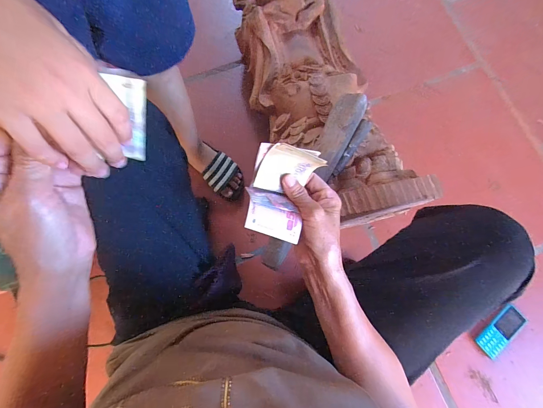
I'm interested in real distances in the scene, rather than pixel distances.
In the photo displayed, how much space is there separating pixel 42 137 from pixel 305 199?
23.5 centimetres

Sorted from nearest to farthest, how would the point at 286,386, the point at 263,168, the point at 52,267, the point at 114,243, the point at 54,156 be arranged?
the point at 54,156 → the point at 52,267 → the point at 286,386 → the point at 263,168 → the point at 114,243

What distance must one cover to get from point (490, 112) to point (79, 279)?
41.89 inches

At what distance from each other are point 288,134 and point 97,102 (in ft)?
1.33

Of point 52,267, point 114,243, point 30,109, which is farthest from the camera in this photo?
point 114,243

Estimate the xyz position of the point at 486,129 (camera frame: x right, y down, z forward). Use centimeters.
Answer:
(66.6, -23.1, 82.6)

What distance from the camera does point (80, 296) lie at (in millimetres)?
244

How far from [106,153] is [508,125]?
100.0 centimetres

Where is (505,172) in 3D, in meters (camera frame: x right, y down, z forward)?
(0.702, -0.094, 0.799)

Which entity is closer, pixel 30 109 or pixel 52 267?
pixel 30 109

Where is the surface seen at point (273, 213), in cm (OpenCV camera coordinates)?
(0.2, 1.0, 30.3)

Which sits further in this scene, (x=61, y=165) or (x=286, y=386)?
(x=286, y=386)

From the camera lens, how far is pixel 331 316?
1.078 ft

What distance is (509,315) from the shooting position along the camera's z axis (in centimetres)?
59.9

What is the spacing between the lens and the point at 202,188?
64.8cm

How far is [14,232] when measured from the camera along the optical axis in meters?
0.18

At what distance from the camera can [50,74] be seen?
0.14 metres

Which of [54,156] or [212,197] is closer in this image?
[54,156]

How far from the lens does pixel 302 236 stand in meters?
0.32

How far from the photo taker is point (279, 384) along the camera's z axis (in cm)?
22.7

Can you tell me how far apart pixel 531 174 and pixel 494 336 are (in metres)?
0.46

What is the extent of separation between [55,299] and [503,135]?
106.6cm

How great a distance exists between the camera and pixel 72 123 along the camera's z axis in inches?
6.36
